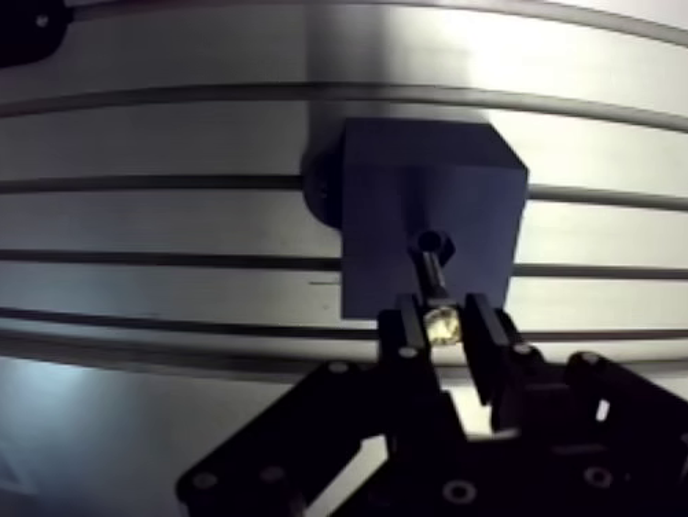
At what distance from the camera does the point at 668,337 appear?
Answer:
I'd estimate 328 mm.
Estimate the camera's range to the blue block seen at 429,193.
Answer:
The camera is 205 mm from the blue block seen at 429,193.
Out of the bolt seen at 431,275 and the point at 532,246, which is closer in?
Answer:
The closer one is the bolt seen at 431,275.
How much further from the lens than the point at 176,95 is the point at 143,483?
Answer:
144 mm behind.
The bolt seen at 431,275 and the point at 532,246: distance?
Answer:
Approximately 130 mm.
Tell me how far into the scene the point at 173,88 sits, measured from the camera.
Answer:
Around 260 mm.
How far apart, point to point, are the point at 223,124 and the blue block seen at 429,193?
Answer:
Just about 121 mm.
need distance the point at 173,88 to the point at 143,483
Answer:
I get 332 mm.
